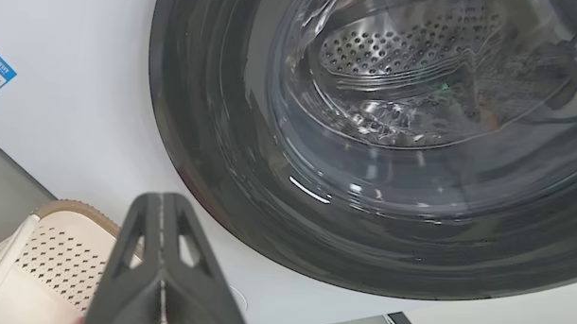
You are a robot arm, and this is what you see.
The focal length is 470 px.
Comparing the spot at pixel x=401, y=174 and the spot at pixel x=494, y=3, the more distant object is the spot at pixel x=401, y=174.
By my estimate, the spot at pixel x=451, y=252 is 50.1 centimeters from the camera.
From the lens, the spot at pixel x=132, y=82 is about 40.8 centimeters away.
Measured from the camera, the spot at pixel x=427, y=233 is 49.4 centimeters away.
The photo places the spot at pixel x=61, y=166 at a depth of 49.5 centimeters.
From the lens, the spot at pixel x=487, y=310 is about 143.8 centimeters away.
